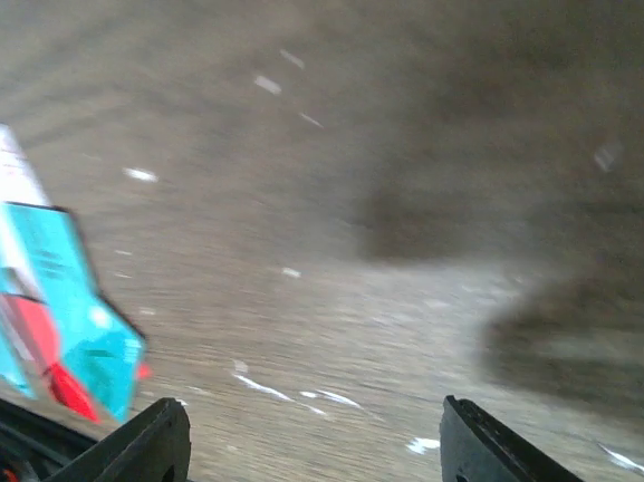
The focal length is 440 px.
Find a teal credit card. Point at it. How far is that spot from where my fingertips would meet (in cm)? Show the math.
Where the fingertips would meet: pixel (315, 424), depth: about 9.5 cm
Teal credit card: pixel (103, 348), depth: about 21.1 cm
Ahead = object depth - fingertip depth = 21.1 - 9.5 = 11.6 cm
Right of the fingertips: about -10.1 cm
Down from the fingertips: about 0.5 cm
Total distance = sqrt(ahead^2 + right^2 + down^2) = sqrt(11.6^2 + (-10.1)^2 + 0.5^2) = 15.4 cm
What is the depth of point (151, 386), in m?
0.205
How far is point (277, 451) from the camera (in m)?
0.169
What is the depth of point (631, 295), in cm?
8.0
